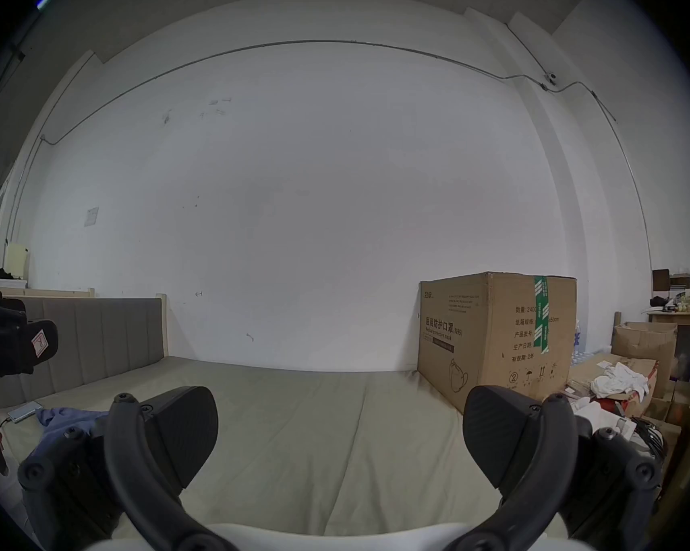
Input: What's the depth to point 400,177 in m? Round it. Leave out the unit.
Output: 1.3
Input: Guess how far point 423,245 is from the lens. I need it in m. Round it. Leave out the unit.
Output: 1.2
Input: How far back from the lens is point 287,147 in m? Round it. Leave out the unit.
Output: 1.2
Input: Depth of point 231,261 from the viewer in m? Round it. Leave out the unit.
Output: 1.2
Input: Measure the straight-line distance from point 423,245 to point 497,157. I need it in m. Round it. Leave out the unit.
Output: 1.0
